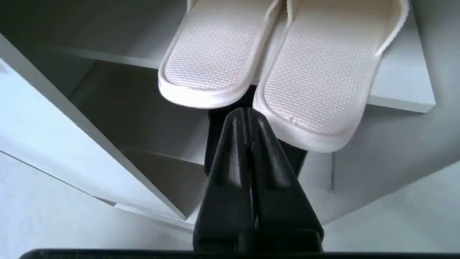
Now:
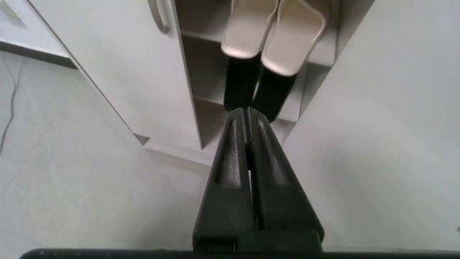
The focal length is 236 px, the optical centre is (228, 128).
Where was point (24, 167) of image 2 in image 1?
out of view
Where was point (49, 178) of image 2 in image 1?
out of view
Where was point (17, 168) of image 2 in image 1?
out of view
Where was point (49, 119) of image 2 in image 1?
[10, 164]
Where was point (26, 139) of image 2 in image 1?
out of view
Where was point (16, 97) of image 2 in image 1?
out of view
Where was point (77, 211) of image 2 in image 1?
out of view
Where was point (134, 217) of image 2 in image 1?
out of view
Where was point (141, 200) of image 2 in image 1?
out of view
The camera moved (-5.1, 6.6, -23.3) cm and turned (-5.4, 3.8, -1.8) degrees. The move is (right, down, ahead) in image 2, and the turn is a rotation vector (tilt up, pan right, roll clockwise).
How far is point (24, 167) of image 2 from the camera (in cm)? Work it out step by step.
Same point in image 1: out of view, so can't triangulate
Depth by eye ≈ 92.5 cm
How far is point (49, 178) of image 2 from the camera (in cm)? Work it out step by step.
Same point in image 1: out of view, so can't triangulate
Depth by eye ≈ 90.1 cm
